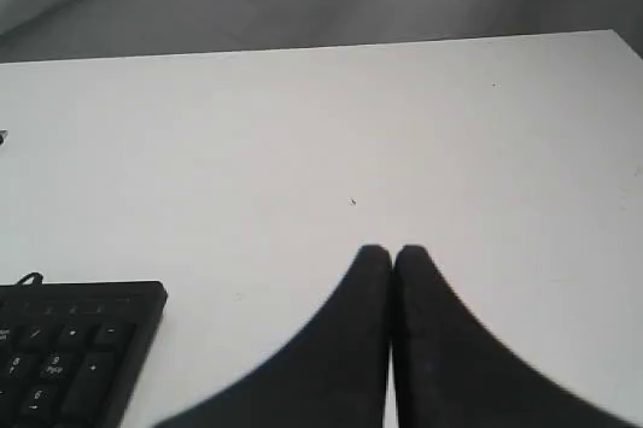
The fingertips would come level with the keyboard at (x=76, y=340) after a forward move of 14.3 centimeters.
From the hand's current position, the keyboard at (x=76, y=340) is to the left.
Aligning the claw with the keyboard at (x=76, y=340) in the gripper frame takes 15.0 centimeters to the left and 11.3 centimeters down.
